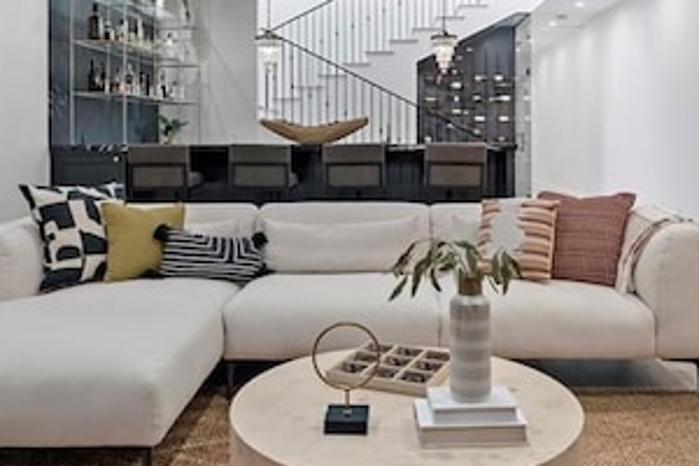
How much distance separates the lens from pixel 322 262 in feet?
11.9

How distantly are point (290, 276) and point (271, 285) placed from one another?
256 millimetres

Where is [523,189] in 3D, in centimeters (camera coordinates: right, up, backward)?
(253, 65, -1019)

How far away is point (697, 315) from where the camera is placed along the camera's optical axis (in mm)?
3045

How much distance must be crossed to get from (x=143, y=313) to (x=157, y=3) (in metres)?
5.27

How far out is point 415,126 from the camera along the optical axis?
32.2ft

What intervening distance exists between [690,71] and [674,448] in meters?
5.23

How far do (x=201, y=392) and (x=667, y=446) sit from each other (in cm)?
193

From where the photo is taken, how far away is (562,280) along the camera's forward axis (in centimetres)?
338

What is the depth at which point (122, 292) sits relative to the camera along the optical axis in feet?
10.2

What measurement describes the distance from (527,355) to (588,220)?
2.60 feet

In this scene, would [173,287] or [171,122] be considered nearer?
[173,287]

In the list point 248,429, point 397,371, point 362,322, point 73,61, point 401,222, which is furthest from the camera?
point 73,61

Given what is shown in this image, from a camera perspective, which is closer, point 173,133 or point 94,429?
point 94,429

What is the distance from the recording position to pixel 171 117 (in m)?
8.58

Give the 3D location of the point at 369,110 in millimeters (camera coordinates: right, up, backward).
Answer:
(286, 1722, -9718)

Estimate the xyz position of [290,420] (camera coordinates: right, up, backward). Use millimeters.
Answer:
(-146, -465, -1857)

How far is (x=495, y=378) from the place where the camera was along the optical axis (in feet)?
7.05

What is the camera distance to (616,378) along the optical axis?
3.38 m

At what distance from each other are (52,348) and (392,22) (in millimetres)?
8559

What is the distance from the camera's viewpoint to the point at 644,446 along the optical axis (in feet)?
8.72

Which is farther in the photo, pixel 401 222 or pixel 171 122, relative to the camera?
pixel 171 122

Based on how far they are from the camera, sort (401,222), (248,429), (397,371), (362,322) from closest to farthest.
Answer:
(248,429), (397,371), (362,322), (401,222)
